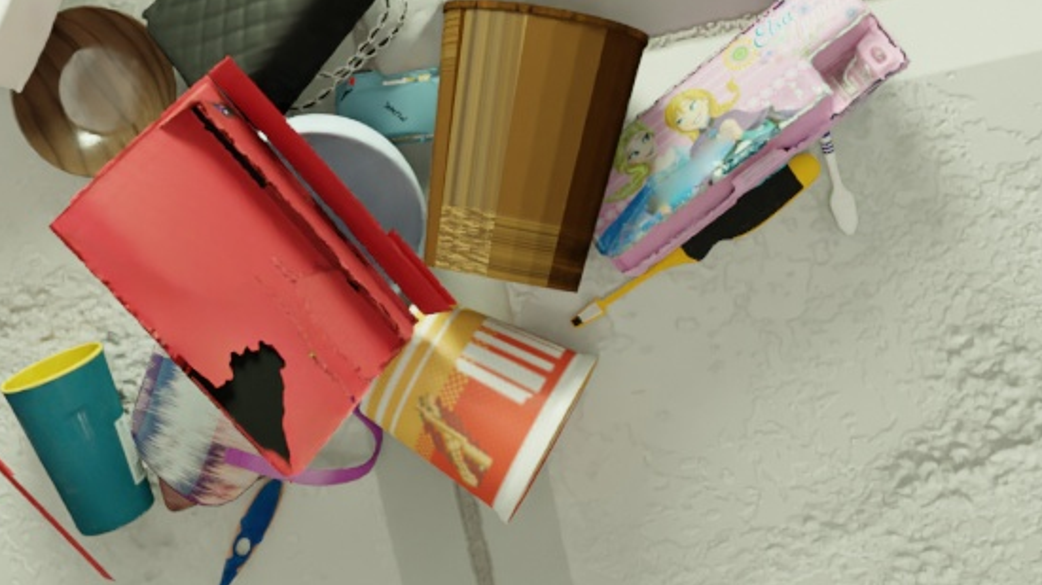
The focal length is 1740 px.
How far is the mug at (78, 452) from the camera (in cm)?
123.1
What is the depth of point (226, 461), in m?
1.17
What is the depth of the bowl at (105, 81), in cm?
121.4
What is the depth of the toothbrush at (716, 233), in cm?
116.4
